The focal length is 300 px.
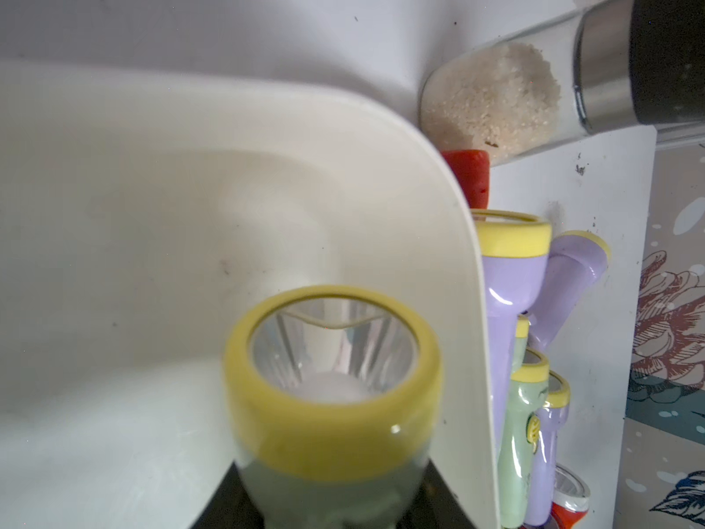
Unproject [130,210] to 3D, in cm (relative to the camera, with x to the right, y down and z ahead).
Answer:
(-7.3, -1.7, 9.2)

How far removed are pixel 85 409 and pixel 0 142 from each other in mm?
78

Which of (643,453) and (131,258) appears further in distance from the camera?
(643,453)

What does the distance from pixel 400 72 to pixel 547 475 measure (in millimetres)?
310

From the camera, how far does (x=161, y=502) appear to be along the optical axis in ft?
0.349

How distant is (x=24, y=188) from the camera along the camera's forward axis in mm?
76

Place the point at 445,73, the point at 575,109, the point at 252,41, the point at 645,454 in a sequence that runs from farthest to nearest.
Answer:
the point at 645,454
the point at 445,73
the point at 575,109
the point at 252,41

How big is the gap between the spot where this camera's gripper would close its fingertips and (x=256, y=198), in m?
0.082

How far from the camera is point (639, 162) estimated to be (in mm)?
506

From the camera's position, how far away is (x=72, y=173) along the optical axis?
8.2 centimetres

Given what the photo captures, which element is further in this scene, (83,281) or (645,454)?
(645,454)

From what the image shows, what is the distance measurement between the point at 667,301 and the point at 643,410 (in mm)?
197

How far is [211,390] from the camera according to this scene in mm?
114

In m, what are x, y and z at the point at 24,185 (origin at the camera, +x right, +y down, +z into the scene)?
(-0.093, -0.021, 0.076)

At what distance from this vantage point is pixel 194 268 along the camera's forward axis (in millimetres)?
104

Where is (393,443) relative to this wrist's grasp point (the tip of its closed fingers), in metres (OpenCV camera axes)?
(0.015, -0.018, -0.040)

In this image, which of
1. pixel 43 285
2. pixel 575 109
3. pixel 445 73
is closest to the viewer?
pixel 43 285

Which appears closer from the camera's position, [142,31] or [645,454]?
[142,31]

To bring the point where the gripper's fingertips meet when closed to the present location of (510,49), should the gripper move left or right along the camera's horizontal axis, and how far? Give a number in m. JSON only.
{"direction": "right", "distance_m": 0.081}

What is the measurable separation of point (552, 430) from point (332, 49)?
29.9 centimetres

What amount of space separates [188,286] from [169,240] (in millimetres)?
17

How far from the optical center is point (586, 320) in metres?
0.407

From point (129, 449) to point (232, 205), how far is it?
89 millimetres

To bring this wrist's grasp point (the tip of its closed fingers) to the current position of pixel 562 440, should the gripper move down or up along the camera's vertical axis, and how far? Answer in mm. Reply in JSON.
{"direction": "down", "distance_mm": 150}

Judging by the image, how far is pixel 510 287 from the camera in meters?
0.129

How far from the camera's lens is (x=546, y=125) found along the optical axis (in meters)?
0.147

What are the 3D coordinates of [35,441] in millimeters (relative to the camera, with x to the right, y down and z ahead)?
(-96, 50, 83)
